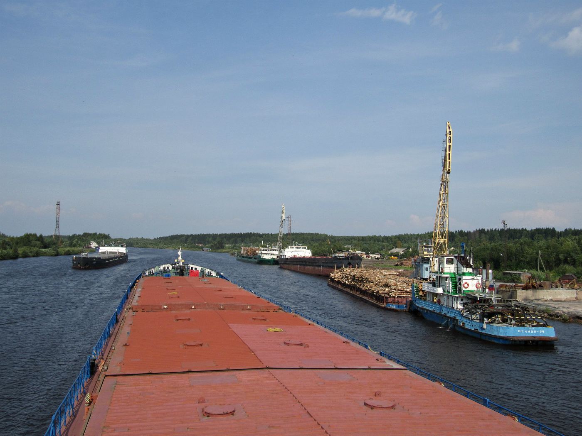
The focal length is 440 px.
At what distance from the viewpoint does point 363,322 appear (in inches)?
1997

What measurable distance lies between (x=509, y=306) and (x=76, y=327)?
42.2m

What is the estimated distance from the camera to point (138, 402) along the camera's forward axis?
13.7 m

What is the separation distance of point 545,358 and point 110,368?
34.2 meters

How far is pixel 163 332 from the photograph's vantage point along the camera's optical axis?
78.5 ft

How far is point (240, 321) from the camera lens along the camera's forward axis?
93.9ft

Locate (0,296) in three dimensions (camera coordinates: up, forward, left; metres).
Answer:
(-10.66, 59.12, 39.33)

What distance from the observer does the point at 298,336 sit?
24844 millimetres

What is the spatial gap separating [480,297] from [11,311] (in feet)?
169

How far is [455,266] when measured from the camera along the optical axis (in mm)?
51969

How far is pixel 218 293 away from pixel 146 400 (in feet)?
92.9

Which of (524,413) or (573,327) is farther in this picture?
(573,327)

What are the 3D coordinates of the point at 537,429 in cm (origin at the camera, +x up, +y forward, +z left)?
(-1109, 2284, -1287)

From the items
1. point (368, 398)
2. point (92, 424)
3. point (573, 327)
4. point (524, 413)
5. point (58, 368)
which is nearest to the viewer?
point (92, 424)

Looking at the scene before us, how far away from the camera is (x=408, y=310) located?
60.0 m

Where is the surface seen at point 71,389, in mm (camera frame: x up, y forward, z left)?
(-6001, 15297, 7674)

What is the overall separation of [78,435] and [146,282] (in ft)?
133

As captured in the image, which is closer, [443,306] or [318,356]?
[318,356]

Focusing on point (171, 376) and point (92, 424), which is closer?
point (92, 424)

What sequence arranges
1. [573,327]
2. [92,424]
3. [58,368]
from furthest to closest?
[573,327], [58,368], [92,424]

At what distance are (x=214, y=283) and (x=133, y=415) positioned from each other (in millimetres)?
40813

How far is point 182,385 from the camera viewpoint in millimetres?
15305

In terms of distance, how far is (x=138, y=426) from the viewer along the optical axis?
11.8 m
